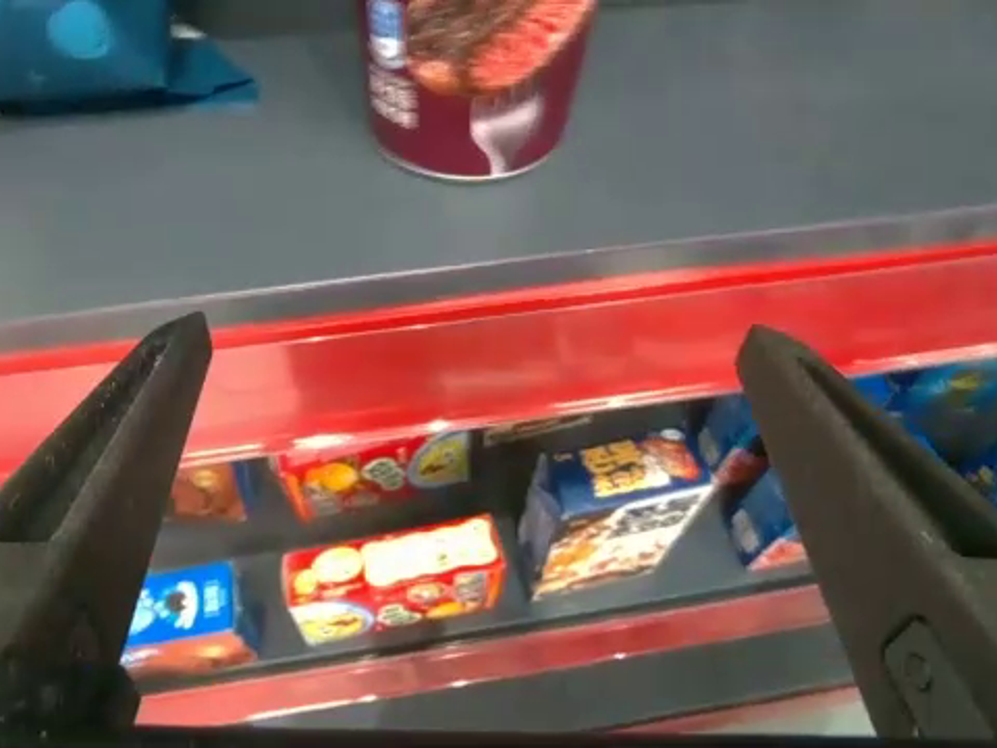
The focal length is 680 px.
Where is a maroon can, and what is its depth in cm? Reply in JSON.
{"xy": [472, 61], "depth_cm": 18.3}
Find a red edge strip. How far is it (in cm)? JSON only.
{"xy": [505, 657], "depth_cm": 50.3}
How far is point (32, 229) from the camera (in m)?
0.20
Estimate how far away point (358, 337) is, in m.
0.19
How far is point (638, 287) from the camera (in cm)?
19.7
